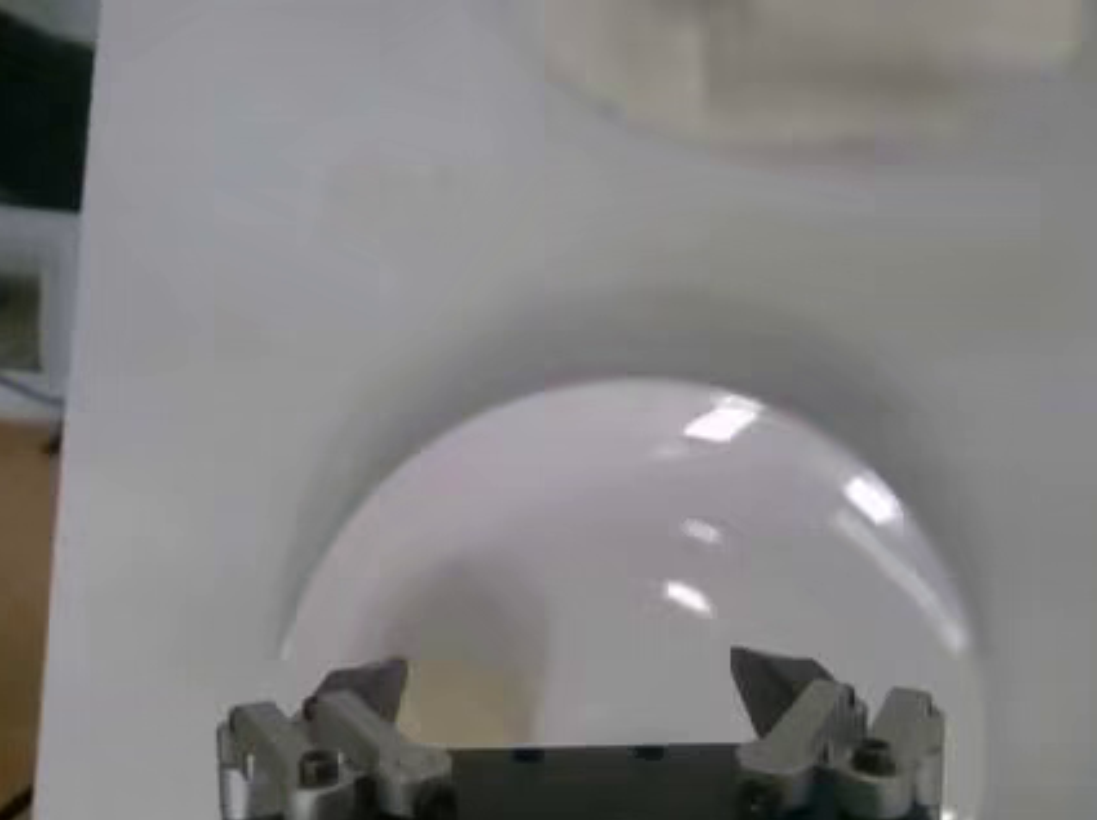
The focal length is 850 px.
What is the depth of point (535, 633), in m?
0.390
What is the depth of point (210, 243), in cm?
38.6
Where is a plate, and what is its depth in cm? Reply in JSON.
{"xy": [623, 568], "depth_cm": 39.1}
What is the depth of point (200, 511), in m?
0.387
